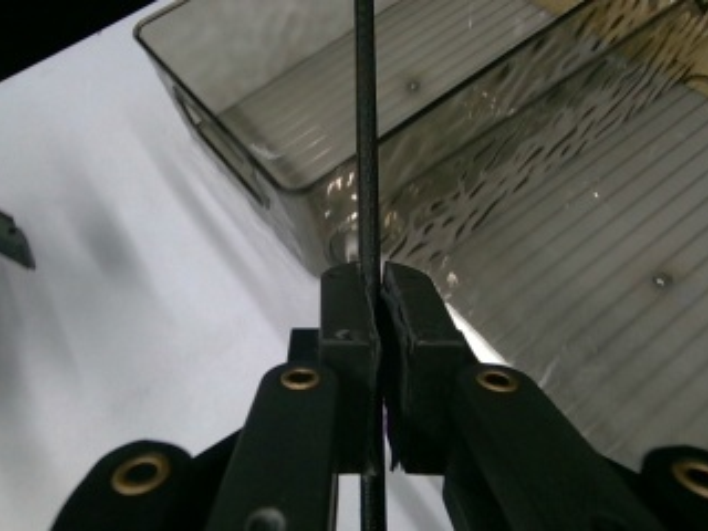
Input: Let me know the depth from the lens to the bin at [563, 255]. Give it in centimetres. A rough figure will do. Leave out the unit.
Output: 24
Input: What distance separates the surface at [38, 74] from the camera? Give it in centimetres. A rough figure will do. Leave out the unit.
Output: 36
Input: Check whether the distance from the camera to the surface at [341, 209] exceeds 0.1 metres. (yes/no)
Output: yes
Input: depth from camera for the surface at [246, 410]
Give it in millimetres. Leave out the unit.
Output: 220
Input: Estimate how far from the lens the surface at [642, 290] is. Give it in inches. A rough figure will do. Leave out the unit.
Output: 9
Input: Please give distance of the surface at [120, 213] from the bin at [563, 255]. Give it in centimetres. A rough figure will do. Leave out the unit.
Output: 25
